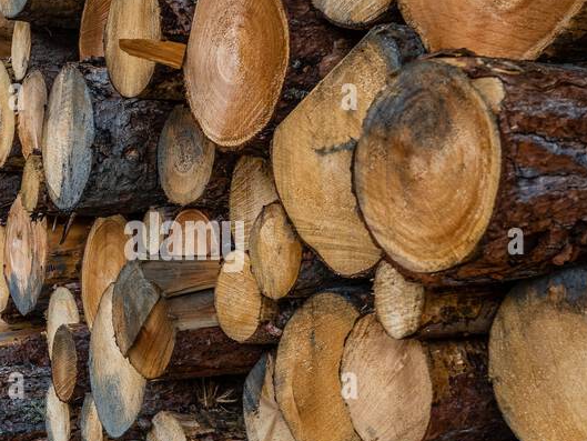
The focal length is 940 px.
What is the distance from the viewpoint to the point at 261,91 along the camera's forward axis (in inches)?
79.7

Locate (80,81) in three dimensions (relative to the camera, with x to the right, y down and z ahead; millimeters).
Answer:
(-578, -375, 2532)

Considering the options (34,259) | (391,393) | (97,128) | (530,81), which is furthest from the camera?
(34,259)

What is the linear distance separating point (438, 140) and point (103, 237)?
150 cm

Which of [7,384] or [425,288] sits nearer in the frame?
[425,288]

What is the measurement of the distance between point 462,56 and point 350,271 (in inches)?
20.8

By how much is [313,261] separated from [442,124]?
61 cm

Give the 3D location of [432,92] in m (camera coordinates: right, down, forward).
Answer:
(0.20, -0.19, 1.46)

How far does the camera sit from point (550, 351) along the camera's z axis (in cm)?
150

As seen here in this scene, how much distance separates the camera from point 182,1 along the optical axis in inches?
90.8

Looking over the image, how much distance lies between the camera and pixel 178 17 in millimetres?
2288

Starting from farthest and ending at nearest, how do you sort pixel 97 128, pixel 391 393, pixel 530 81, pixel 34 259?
pixel 34 259, pixel 97 128, pixel 391 393, pixel 530 81

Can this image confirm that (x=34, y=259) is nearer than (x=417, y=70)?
No

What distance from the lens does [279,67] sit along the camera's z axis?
1.99 m

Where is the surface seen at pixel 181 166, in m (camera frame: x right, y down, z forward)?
(-0.29, -0.14, 2.43)

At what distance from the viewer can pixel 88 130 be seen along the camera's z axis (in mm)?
2460

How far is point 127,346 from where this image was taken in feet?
7.56

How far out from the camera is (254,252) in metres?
2.09

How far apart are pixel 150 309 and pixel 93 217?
74 centimetres

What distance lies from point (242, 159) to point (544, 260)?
971 mm

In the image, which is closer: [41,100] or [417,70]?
[417,70]

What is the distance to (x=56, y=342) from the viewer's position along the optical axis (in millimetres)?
2810

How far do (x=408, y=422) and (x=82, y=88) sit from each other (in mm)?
1329
